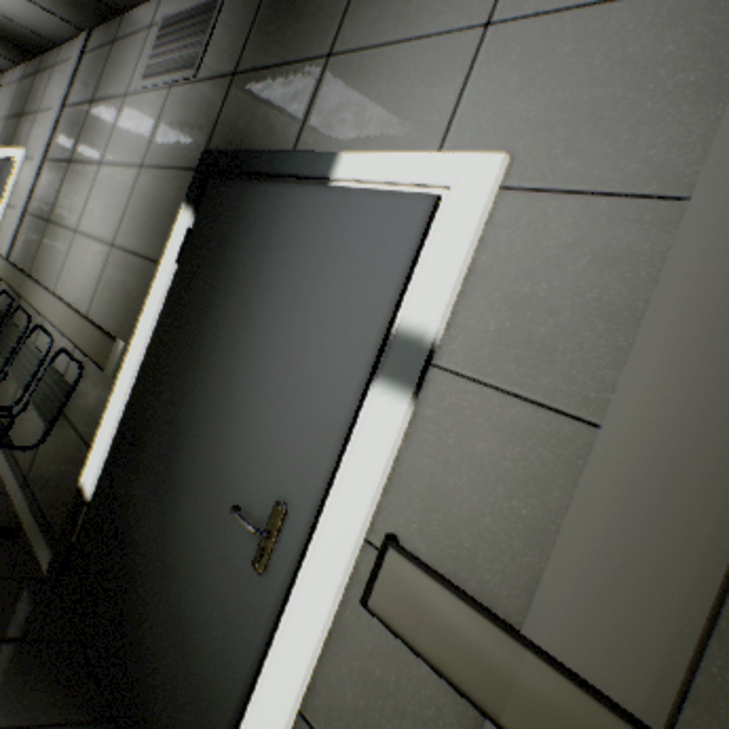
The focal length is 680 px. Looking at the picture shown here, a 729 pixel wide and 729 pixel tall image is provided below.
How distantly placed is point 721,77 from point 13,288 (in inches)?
200

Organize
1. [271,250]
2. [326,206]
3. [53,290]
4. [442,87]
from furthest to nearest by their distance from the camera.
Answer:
[53,290]
[271,250]
[326,206]
[442,87]

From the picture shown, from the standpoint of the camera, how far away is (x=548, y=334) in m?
1.54

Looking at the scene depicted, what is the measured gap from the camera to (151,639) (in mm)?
2371

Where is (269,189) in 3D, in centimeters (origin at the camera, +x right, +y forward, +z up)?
(-37, 257, 68)

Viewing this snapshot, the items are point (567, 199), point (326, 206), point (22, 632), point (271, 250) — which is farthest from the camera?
point (22, 632)

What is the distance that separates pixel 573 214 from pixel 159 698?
6.47 ft

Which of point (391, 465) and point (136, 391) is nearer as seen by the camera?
point (391, 465)

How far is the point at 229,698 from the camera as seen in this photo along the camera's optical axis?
198cm

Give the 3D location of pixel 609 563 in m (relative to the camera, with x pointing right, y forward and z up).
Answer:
(0.45, 1.29, -0.36)

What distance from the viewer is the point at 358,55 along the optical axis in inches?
94.9

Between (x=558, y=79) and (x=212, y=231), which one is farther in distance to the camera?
(x=212, y=231)

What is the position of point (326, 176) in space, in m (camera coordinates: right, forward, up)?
(-0.14, 2.30, 0.65)

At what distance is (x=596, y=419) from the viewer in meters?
1.41

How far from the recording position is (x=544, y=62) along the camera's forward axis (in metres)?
1.75

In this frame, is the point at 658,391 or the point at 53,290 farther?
the point at 53,290

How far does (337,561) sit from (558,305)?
86cm

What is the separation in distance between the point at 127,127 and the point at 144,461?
2462mm

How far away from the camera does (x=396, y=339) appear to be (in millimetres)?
1846

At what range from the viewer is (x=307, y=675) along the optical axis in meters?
1.78

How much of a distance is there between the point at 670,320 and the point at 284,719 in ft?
4.49

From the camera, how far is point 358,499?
5.90 feet

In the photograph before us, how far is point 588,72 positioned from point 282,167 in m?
1.24
